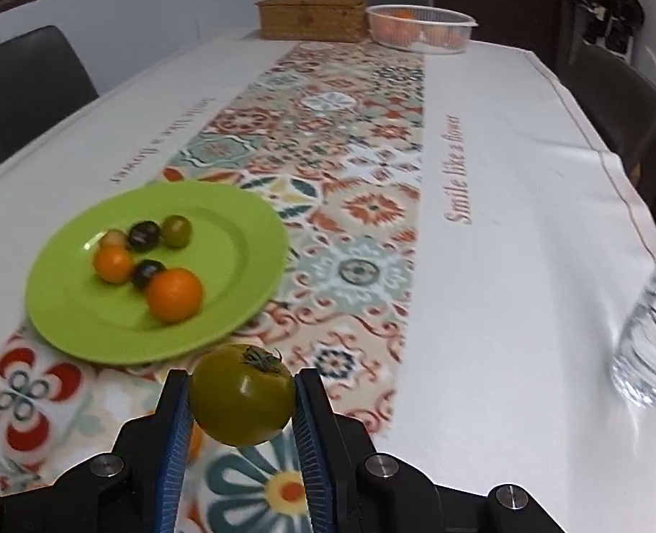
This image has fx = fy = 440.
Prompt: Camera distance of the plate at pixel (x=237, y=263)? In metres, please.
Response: About 0.344 metres from the camera.

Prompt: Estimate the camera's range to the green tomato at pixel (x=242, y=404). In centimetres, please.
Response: Approximately 10.4 centimetres.

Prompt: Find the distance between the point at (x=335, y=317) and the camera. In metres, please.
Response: The camera is 0.314 metres from the point at (x=335, y=317).

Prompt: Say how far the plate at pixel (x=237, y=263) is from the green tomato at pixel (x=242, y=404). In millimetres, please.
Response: Around 248 millimetres, point to point.

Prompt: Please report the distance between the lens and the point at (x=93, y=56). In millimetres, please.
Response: Estimated at 1221 millimetres.

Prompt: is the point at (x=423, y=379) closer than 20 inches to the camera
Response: Yes

